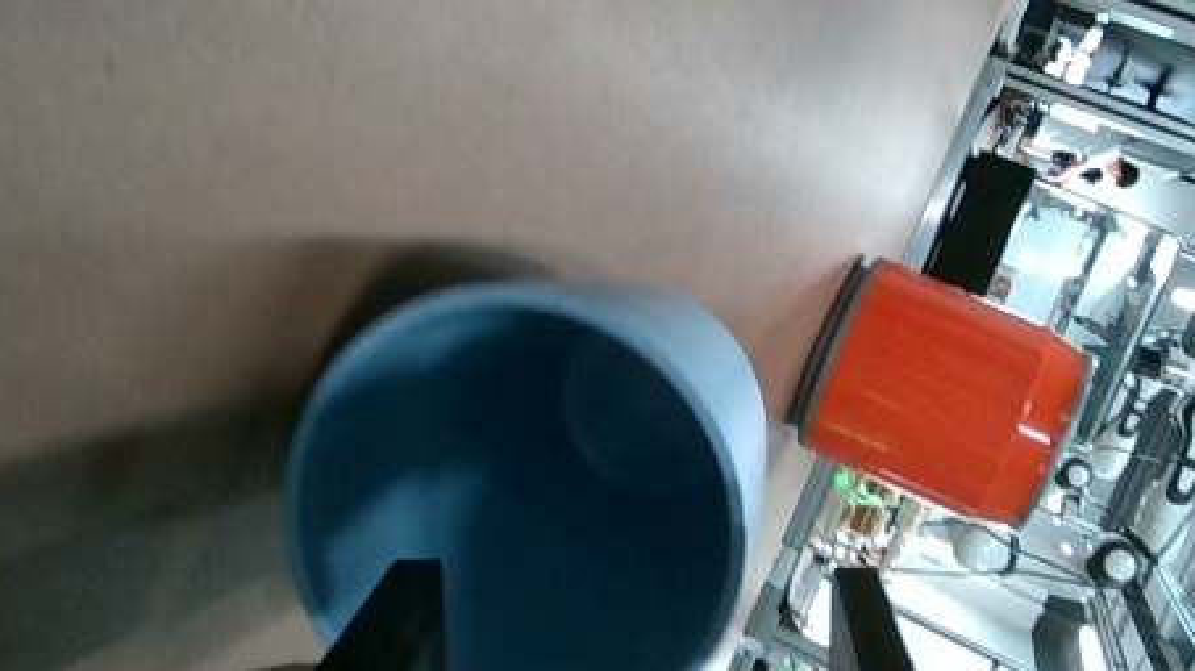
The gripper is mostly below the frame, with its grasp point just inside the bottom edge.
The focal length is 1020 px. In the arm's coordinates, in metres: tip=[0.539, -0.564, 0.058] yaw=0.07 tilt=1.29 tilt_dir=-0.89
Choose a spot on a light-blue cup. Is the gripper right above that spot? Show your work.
Light-blue cup: at (548, 438)
Spot straight below the gripper: (389, 521)
Offset right in the picture ≈ 0.038 m
Offset up in the picture ≈ -0.037 m (as if seen from straight overhead; perspective puts the point's pixel above the landing spot)
Picture right, in the arm's axes = (cos(yaw), sin(yaw)) = (cos(0.07), sin(0.07)) = (0.998, 0.070)
Picture up, in the arm's axes = (-sin(yaw), cos(yaw)) = (-0.070, 0.998)
Move = offset right × picture right + offset up × picture up = 0.038 × (0.998, 0.070) + (-0.037) × (-0.070, 0.998) = (0.041, -0.034) m
New position = tip + move = (0.539, -0.564) + (0.041, -0.034) = (0.580, -0.598) m
Distance to move = √(0.041² + (-0.034)²) = 0.053 m
Lined up (within 0.02 m)? 0.053 ≥ 0.02, so no
